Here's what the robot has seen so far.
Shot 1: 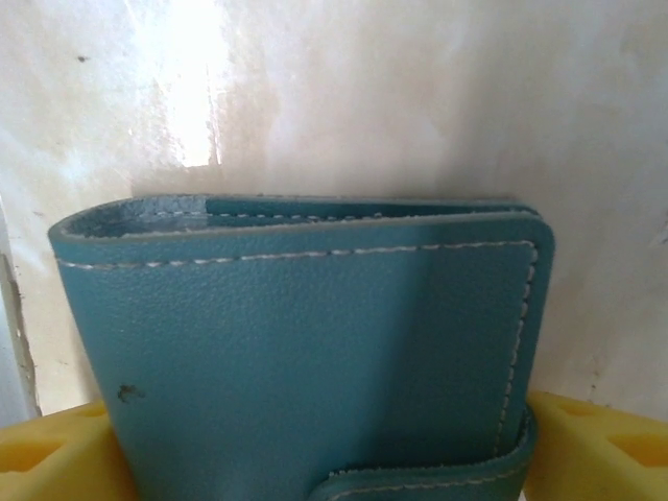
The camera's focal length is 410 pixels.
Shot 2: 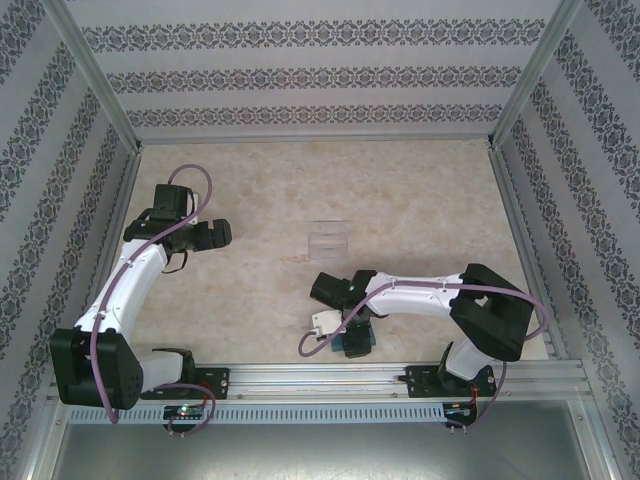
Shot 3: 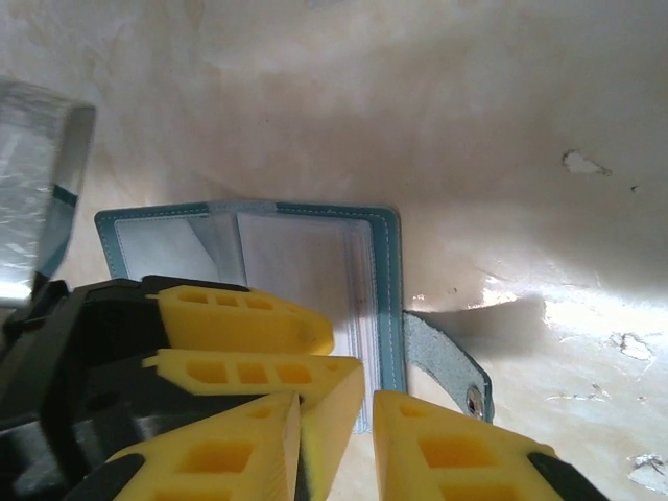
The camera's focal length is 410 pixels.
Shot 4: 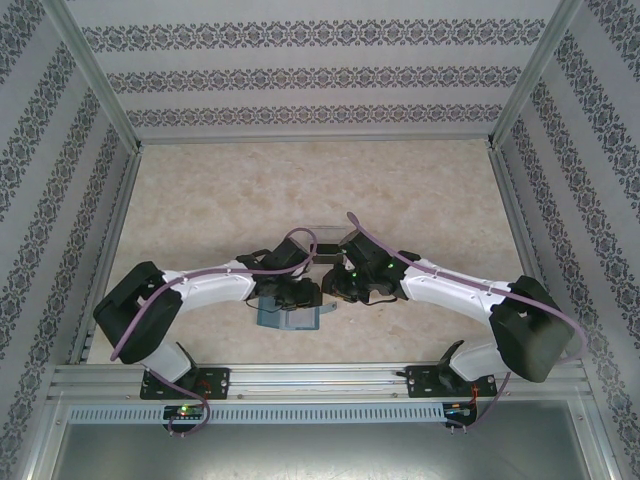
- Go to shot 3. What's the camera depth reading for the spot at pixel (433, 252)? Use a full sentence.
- The camera depth at the spot at pixel (433, 252) is 14 cm.
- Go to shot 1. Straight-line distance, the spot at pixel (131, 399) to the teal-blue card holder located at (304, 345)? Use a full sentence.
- A string stretched from the spot at pixel (131, 399) to the teal-blue card holder located at (304, 345) would measure 3 cm.
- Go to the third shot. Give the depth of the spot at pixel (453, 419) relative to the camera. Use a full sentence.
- Judging by eye, the spot at pixel (453, 419) is 7 cm from the camera.
